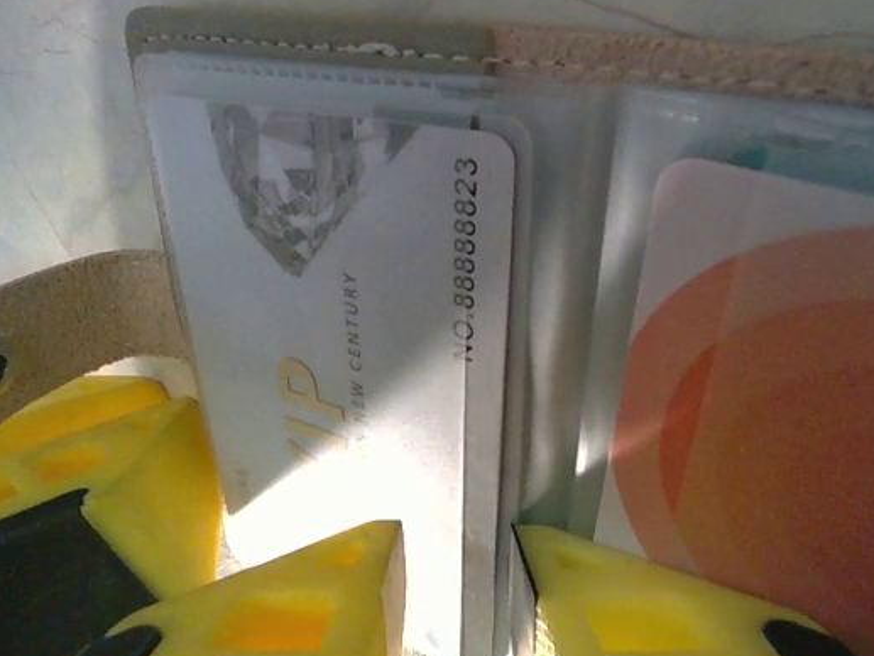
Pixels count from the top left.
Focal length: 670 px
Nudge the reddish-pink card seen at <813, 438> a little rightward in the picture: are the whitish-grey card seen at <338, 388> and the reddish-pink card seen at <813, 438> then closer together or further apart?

Further apart.

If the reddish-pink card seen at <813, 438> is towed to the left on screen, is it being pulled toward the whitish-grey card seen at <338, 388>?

Yes.

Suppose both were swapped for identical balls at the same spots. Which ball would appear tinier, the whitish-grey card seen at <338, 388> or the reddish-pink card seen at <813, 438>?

The whitish-grey card.

